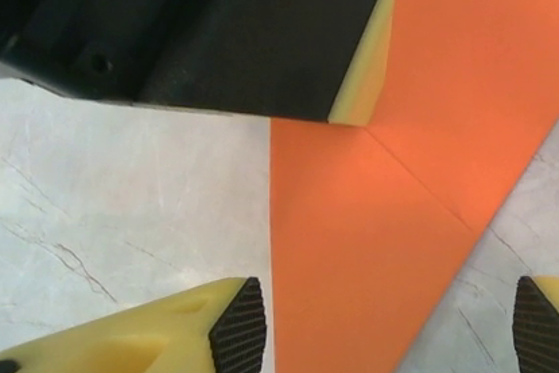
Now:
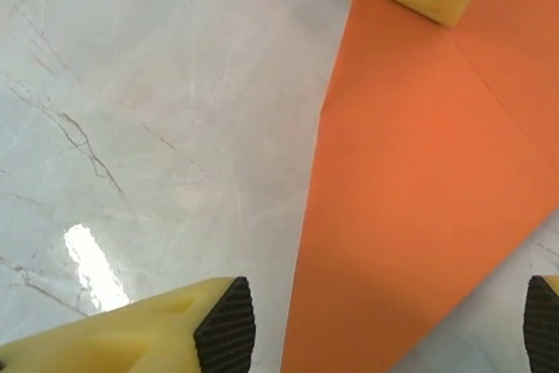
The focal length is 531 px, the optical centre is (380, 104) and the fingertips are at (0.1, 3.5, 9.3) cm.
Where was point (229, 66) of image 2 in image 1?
[188, 179]
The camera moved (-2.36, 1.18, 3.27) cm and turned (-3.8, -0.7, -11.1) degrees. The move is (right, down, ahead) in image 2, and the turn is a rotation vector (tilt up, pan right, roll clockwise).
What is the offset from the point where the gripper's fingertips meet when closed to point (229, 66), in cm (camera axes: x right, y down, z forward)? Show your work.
In image 1: (188, 179)
Lens distortion: small
Corrected for the turn = (188, 179) rotated by (3.8, 0.7, 11.1) degrees = (189, 106)
Shift in x = 189 − 229 = -40 px
Pixels from centre = 189 − 380 = -191 px
Depth = (focal length × move right − pixels from centre × move ahead) ÷ shift = (531 × (-2.36) − (-191) × 3.27) ÷ (-40) = (-1253.16 − (-624.57)) ÷ (-40) = -628.59 ÷ (-40) = 15.7 cm
Right of the camera = (x − centre x) × depth ÷ focal length = (229 − 380) × 15.7 ÷ 531 = -4.5 cm
Down from the camera = (y − centre y) × depth ÷ focal length = (66 − 104) × 15.7 ÷ 531 = -1.1 cm
Offset = (right, down, depth) − fingertips = (-4.5, -1.1, 15.7) − (0.1, 3.5, 9.3) = (-4.6, -4.6, 6.4) cm
Would closing now pinch that exact spot? no
